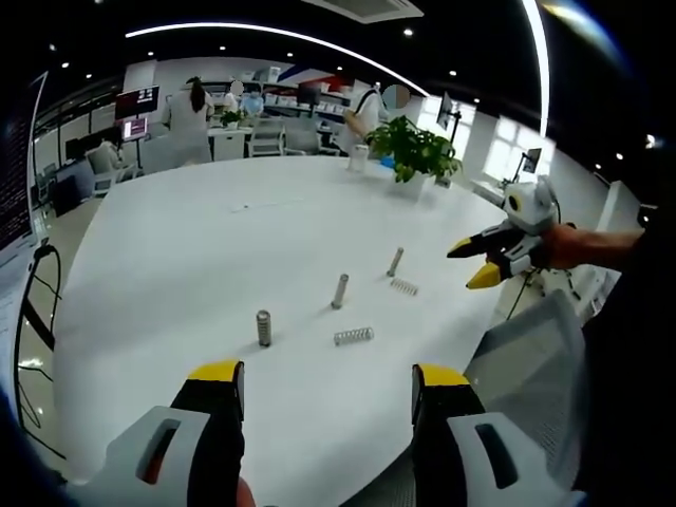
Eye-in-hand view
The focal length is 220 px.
Prompt: Would you say the sprung pin at (264, 327) or the spot at pixel (404, 142) is farther from the camera? Tell me briefly.
Response: That would be the spot at pixel (404, 142).

Prompt: Which is nearest the camera out of the spot at pixel (337, 326) and the spot at pixel (499, 118)? Tell me briefly.
Response: the spot at pixel (337, 326)

Prompt: Measure the sprung pin at (264, 327) to the spot at pixel (268, 327), straight line. Give it in cm. Tell me briefly.
Response: It comes to 0.6 cm.

Prompt: Estimate how far the spot at pixel (432, 194) lies from the spot at pixel (404, 142) in the physical scene. Give it in cm. Tell me briefly.
Response: ~41.4 cm

Prompt: How far into the scene is the spot at pixel (303, 429), counting from the camera (cm)? Tell me briefly.
Response: The spot at pixel (303, 429) sits about 18.1 cm away.

Prompt: Find which of the spot at pixel (432, 194) and the spot at pixel (268, 327) lies farther from the camera. Tell me briefly.
Response: The more distant is the spot at pixel (432, 194).

Prompt: Estimate the camera's range to the spot at pixel (337, 365). Give it in cm. Tell me briefly.
Response: Somewhere near 25.1 cm.

